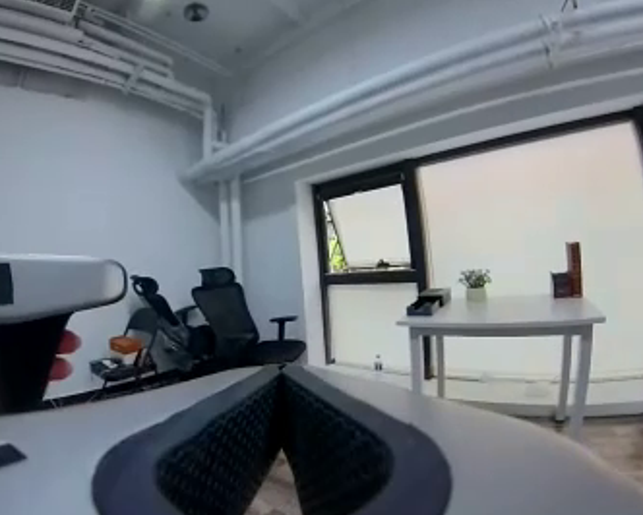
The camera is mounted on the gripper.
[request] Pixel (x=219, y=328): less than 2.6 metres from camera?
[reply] yep
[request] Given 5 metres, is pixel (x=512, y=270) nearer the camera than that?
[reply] yep
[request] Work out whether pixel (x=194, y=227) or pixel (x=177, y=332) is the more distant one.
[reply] pixel (x=194, y=227)
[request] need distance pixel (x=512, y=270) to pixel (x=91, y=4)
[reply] 3.89 metres
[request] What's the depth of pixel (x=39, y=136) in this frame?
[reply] 1.58 metres
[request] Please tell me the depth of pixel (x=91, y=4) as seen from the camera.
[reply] 1.45 metres
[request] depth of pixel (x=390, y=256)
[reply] 2.59 metres
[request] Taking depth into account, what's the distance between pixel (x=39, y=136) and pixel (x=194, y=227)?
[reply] 1.65 metres
